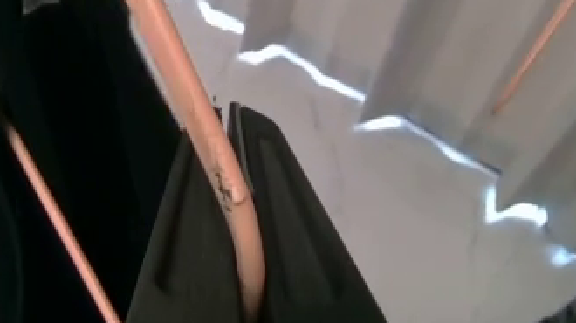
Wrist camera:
Input: How far is the surface at (524, 231) from me, looking through this camera, in m?
Output: 1.48 m
Input: camera to the surface at (409, 210) distance pls
(Unit: m)
Output: 1.45 m
Input: From the camera's point of view, is the surface at (557, 274) more than 0.9 m away? Answer yes or no.
Output: yes
Input: Quick sanity check: the surface at (409, 25) more than 2 m out from the camera? Answer yes or no.
Output: no
Input: For this image, determine the depth of the surface at (395, 248). (Unit: m)
Output: 1.37 m
Input: how far is the surface at (395, 248) from the surface at (409, 210) in real life
(Unit: m)
Output: 0.12 m
Input: What is the Euclidean distance between the surface at (491, 74) and the surface at (524, 231), in m?
Output: 0.39 m
Input: Given 0.9 m, is the surface at (393, 248) nearer the camera than that? Answer yes or no.
Output: no
